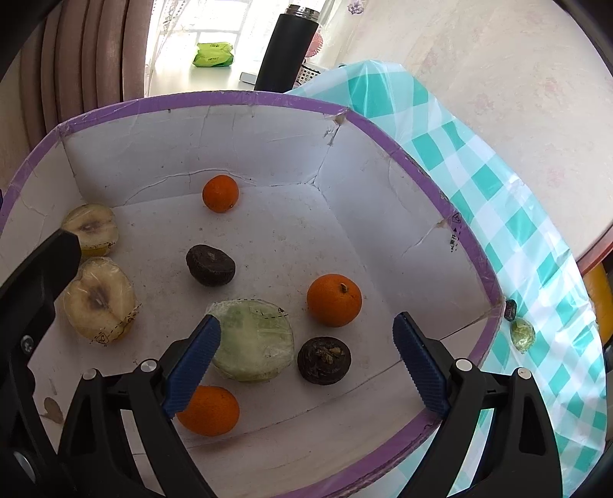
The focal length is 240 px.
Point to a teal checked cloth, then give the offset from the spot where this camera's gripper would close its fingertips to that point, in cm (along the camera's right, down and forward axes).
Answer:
(498, 214), offset (37.0, -11.4, 21.6)

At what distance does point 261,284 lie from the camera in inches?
8.23

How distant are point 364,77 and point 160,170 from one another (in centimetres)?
25.7

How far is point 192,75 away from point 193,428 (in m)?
0.73

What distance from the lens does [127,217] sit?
0.20m

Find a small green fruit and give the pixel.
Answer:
[522, 335]

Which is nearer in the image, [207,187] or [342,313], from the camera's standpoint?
[342,313]

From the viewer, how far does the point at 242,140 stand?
8.62 inches

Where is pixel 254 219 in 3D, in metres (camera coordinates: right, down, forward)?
(-0.058, -0.038, 0.248)

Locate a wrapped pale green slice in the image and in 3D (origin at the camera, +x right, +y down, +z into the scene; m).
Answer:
(254, 341), at (-0.034, 0.056, 0.142)

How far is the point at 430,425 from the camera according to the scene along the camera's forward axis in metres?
0.06

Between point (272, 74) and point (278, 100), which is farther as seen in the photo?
point (272, 74)

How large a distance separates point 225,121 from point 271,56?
0.680ft

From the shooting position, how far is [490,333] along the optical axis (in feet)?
0.34

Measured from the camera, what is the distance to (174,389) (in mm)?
61

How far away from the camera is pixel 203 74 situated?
1.527ft

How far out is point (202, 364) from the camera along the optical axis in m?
0.09

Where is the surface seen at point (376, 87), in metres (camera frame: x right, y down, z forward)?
(0.084, -0.205, 0.230)

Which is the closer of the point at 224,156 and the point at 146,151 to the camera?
the point at 146,151

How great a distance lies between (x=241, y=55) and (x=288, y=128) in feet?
3.06
